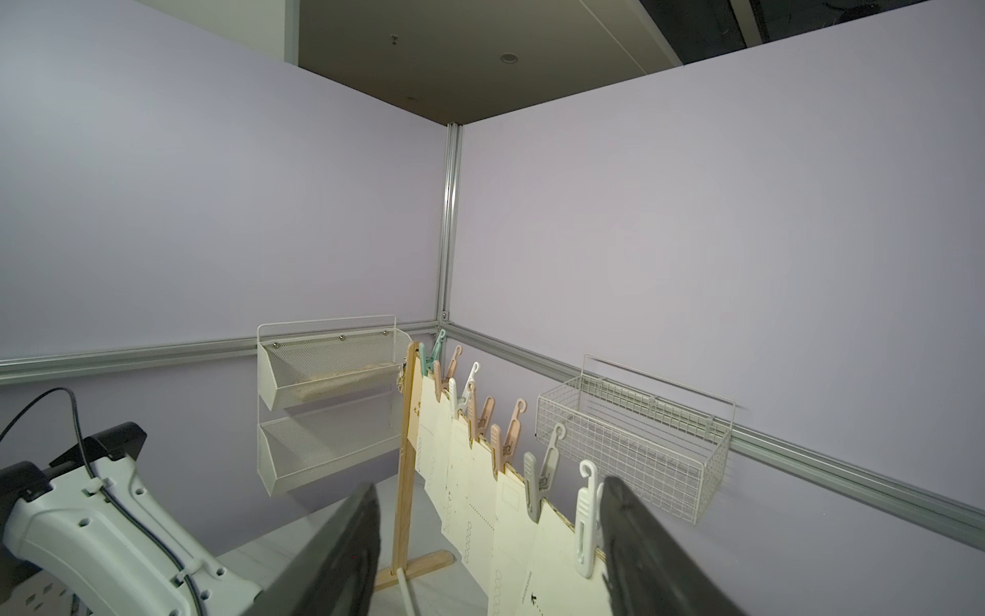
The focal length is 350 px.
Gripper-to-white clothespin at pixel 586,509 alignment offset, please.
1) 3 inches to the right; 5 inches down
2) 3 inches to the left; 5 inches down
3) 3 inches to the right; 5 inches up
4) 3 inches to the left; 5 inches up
1
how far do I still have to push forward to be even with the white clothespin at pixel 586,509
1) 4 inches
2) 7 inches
1
